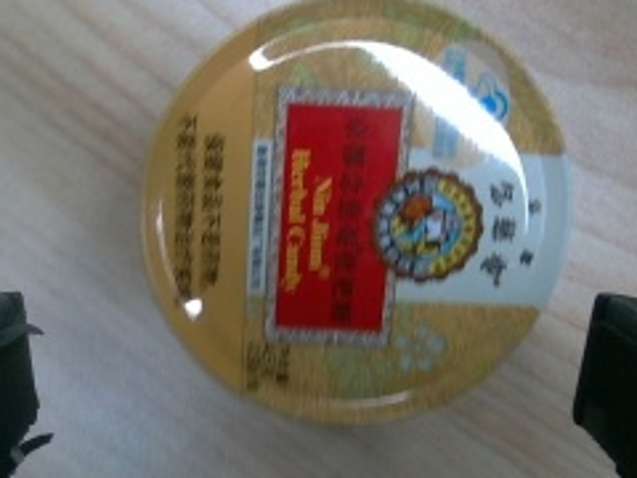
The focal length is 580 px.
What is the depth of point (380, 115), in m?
0.088
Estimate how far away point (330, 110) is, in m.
0.088
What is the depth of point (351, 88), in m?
0.087
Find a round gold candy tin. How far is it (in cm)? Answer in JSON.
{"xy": [356, 208], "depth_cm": 9.1}
